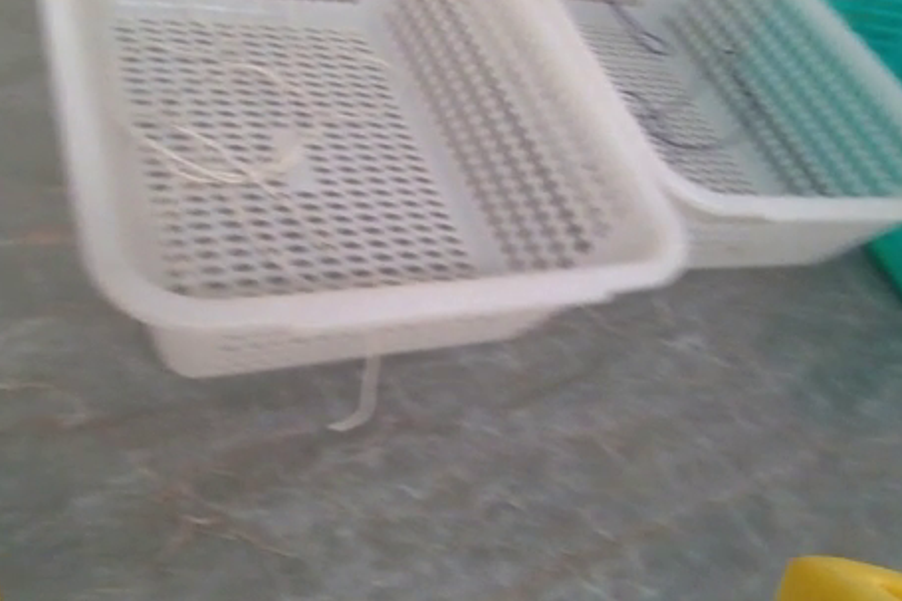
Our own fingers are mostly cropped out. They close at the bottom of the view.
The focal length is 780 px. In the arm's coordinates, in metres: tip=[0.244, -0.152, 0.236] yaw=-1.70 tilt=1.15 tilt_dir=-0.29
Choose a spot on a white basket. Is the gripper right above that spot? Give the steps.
White basket: at (403, 304)
Where the gripper would land: below the picture
Gap right in the picture ~ 0.047 m
Gap up in the picture ~ 0.147 m
Picture right, in the arm's axes = (cos(yaw), sin(yaw)) = (cos(-1.70), sin(-1.70)) = (-0.129, -0.992)
Picture up, in the arm's axes = (-sin(yaw), cos(yaw)) = (0.992, -0.129)
Move = gap right * picture right + gap up * picture up = 0.047 * (-0.129, -0.992) + 0.147 * (0.992, -0.129) = (0.140, -0.066) m
Target = tip + move = (0.244, -0.152) + (0.140, -0.066) = (0.384, -0.218) m
Distance to move = sqrt(0.140**2 + (-0.066)**2) = 0.155 m
Lined up (within 0.02 m)? 0.155 >= 0.02, so no
